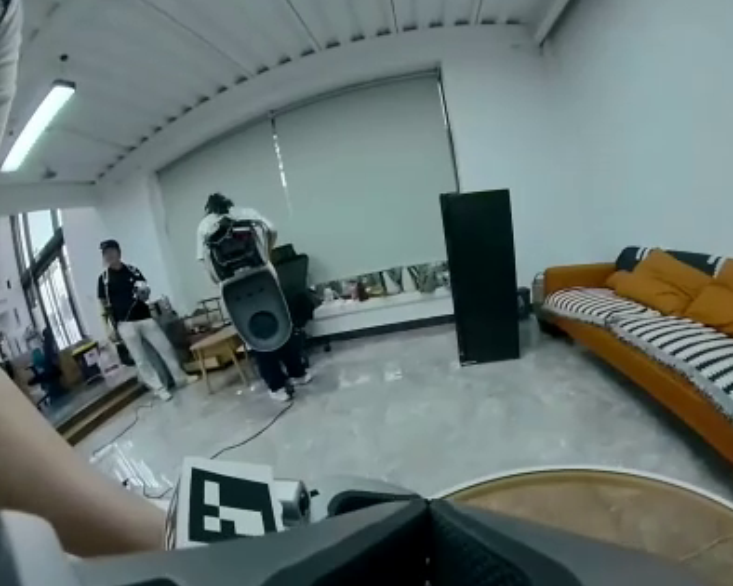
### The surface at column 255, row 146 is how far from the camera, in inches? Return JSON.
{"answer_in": 127.2}

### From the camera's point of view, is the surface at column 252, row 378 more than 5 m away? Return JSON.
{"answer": false}

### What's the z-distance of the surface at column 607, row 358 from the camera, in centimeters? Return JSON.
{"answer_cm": 100.6}

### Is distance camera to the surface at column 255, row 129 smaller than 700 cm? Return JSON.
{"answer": true}

